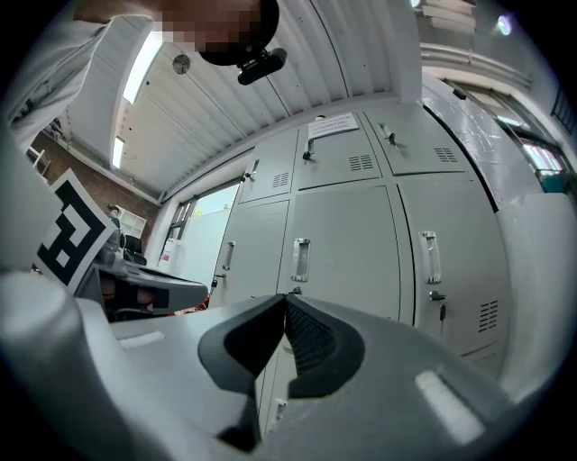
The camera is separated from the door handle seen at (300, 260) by 329 millimeters.
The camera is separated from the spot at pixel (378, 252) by 260 millimeters.
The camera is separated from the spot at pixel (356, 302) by 242 millimeters.
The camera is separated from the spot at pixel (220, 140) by 1742 millimeters.
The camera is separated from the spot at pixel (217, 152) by 1976 millimeters.
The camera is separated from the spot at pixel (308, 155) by 441 millimeters.
